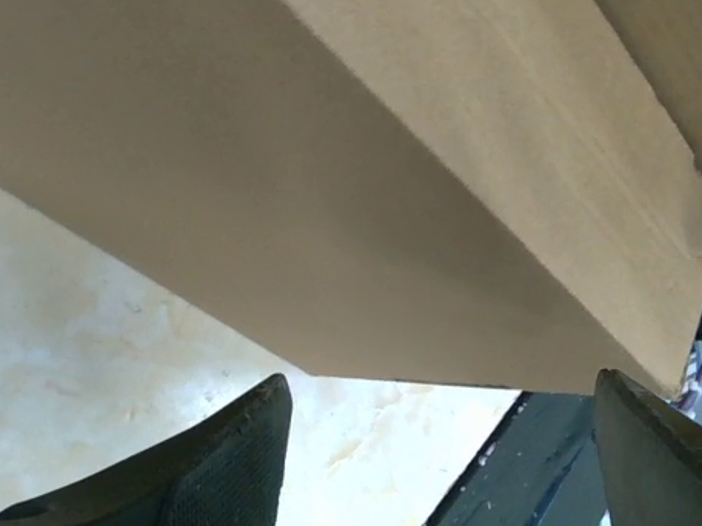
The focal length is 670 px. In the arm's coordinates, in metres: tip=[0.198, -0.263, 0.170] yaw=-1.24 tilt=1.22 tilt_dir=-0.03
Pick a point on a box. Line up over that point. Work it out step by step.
Box: pixel (410, 137)
Going straight down, the gripper lands at: (161, 407)
Offset right in the image ≈ -0.031 m, ignoring height (the point only appears right of the landing spot because of the viewpoint)
Offset up in the image ≈ 0.041 m
Image right, in the arm's axes = (cos(yaw), sin(yaw)) = (cos(-1.24), sin(-1.24)) = (0.325, -0.946)
Image up, in the arm's axes = (-sin(yaw), cos(yaw)) = (0.946, 0.325)
Move = offset right · image right + offset up · image up = -0.031 · (0.325, -0.946) + 0.041 · (0.946, 0.325) = (0.029, 0.043) m
New position = tip + move = (0.198, -0.263) + (0.029, 0.043) = (0.227, -0.220) m
Distance to move = √(0.029² + 0.043²) = 0.052 m
Lined up to begin with (within 0.02 m)? 0.052 ≥ 0.02, so no
